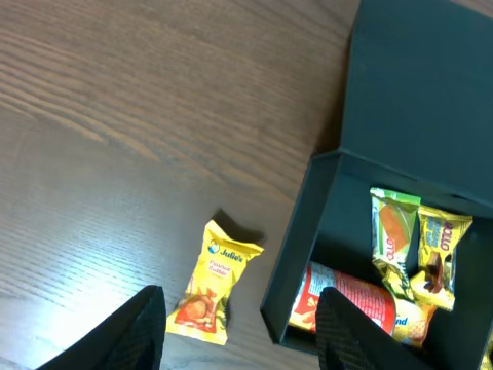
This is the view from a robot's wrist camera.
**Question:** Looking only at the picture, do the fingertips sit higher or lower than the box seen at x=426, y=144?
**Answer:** Lower.

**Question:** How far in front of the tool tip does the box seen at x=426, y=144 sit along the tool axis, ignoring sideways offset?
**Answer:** Around 23.6 centimetres.

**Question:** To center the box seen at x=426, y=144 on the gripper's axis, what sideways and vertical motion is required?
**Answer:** Right by 18.3 centimetres, down by 3.4 centimetres.

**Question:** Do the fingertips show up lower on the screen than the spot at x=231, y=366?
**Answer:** No.

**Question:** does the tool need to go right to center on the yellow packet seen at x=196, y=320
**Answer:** No.

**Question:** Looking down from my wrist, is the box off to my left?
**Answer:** No.

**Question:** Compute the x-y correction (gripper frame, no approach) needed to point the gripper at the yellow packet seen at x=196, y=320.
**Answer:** Left by 4.2 centimetres, down by 19.7 centimetres.

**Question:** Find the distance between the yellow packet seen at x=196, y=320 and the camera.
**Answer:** Around 33.5 centimetres.

